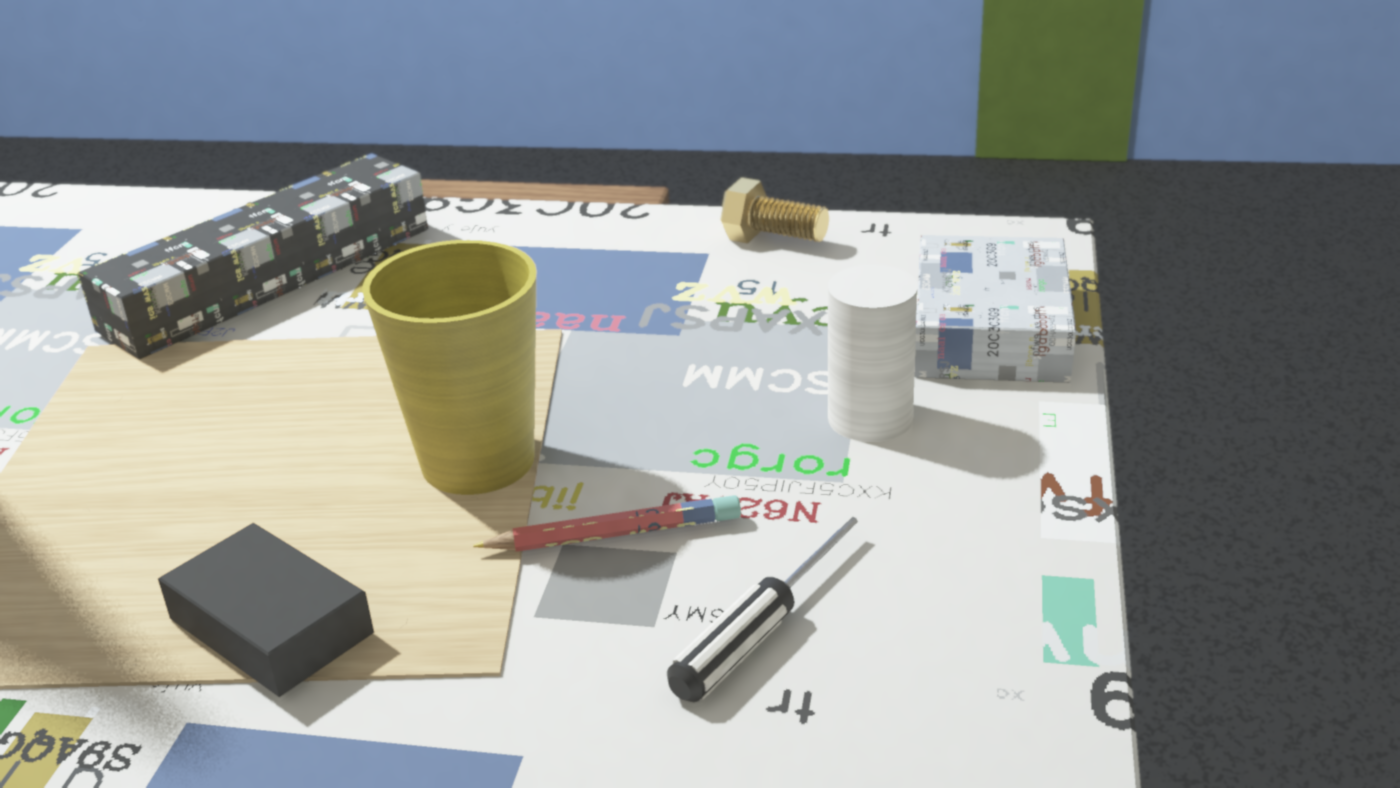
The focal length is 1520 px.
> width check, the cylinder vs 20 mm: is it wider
Yes.
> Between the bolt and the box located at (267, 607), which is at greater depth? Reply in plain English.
the bolt
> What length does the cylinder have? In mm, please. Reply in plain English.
Roughly 80 mm at its longest.
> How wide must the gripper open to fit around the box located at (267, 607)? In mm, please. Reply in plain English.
Maybe 50 mm.
